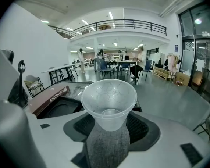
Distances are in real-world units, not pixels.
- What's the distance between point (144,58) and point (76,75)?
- 3.44 meters
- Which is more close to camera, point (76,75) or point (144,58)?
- point (144,58)
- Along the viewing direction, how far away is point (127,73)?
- 2.64 meters
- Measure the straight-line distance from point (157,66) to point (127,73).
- 2.13 meters
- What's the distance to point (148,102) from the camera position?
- 0.94 meters
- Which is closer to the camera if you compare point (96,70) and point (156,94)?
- point (156,94)
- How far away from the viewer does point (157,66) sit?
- 2.43 meters
